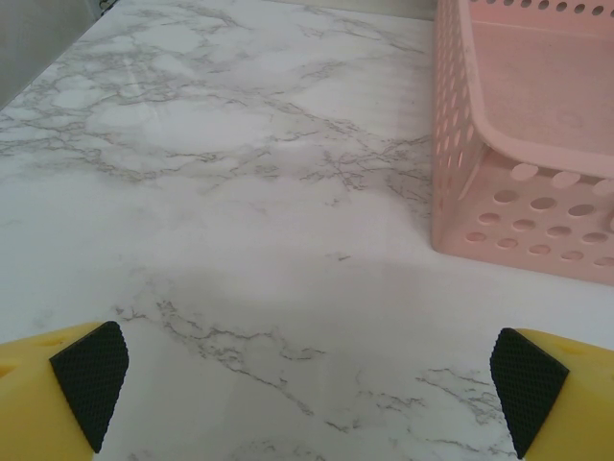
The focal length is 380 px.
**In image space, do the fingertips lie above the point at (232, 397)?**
yes

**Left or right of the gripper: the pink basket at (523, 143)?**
right

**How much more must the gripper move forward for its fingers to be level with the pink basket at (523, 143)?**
56 mm

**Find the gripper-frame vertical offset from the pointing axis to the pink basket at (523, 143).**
up by 37 mm

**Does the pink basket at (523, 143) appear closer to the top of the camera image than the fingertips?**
yes

